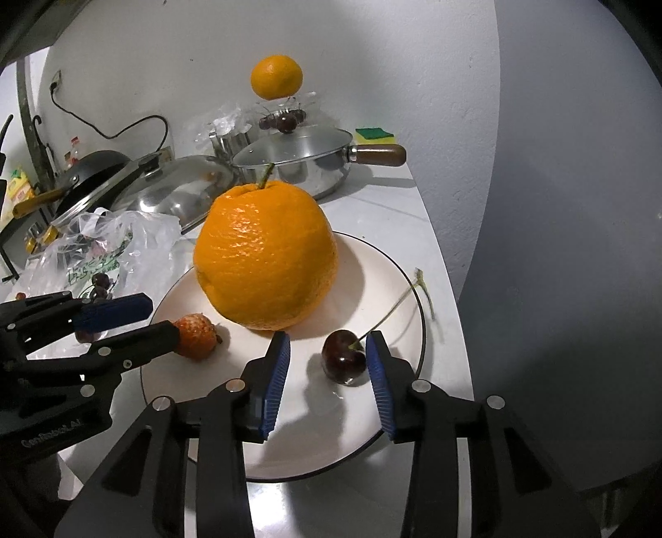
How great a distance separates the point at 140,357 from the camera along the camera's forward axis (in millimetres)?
95

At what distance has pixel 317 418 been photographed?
0.397 feet

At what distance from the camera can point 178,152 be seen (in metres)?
0.590

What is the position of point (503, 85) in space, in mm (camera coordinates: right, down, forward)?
(260, -275, 232)

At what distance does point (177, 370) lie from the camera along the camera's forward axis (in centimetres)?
14.4

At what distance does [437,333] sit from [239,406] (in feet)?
0.456

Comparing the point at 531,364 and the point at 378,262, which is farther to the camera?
the point at 531,364

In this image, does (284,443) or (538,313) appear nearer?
(284,443)

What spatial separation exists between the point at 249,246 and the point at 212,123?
47.0 centimetres

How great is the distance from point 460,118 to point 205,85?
62.4 centimetres

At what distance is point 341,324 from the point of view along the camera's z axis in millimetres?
168

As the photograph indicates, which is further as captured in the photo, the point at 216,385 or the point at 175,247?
the point at 175,247

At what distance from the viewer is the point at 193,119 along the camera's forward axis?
522 millimetres

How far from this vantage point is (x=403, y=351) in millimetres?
130

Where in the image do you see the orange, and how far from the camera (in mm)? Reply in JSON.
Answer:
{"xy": [264, 253], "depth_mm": 118}

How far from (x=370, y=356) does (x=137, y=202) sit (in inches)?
15.67

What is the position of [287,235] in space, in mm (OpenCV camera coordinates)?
(-20, -17, 123)

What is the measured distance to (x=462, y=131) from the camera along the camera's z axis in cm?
47.6
